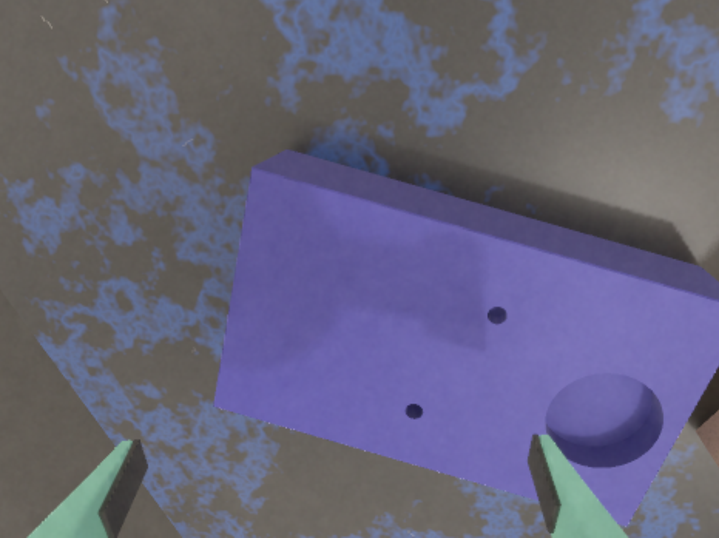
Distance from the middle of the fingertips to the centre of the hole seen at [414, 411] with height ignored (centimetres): 2
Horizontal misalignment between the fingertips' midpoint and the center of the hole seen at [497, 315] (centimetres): 5
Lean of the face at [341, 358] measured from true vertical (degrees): 90
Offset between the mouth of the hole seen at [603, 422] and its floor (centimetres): 1
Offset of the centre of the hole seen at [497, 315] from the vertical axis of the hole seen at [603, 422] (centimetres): 5
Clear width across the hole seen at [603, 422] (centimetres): 4
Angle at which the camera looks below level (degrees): 66
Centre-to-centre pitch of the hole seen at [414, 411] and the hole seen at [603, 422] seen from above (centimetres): 6
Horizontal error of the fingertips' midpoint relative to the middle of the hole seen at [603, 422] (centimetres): 8
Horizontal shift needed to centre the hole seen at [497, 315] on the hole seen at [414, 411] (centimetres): 4
